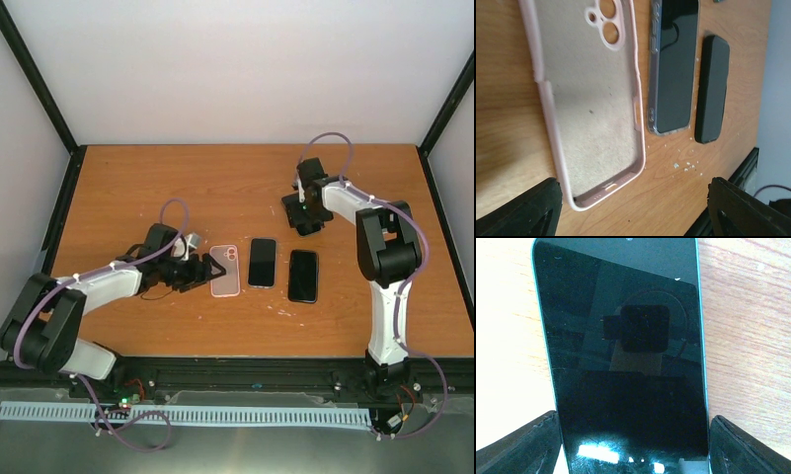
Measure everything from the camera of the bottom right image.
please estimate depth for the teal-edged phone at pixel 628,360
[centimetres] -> 9.1
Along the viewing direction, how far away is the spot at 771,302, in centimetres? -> 9.3
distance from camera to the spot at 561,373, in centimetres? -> 9.2
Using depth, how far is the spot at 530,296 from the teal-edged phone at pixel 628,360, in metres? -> 0.058
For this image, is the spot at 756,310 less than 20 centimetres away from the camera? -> yes
